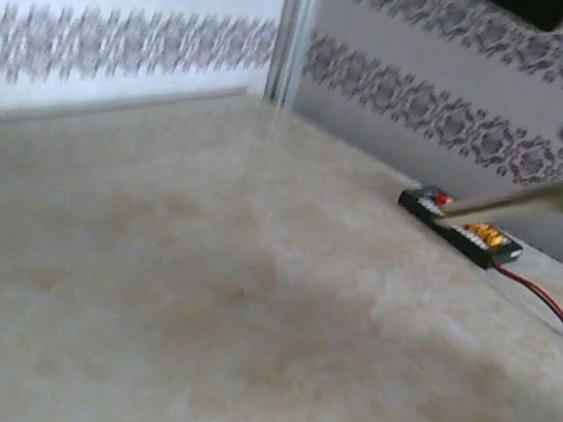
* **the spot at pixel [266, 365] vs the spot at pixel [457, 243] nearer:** The spot at pixel [266, 365]
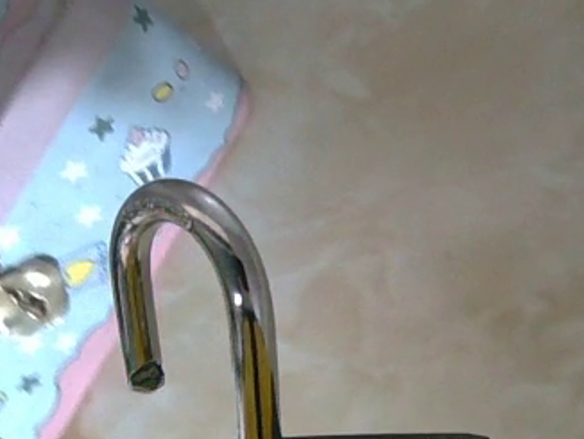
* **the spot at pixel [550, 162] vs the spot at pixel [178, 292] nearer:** The spot at pixel [550, 162]
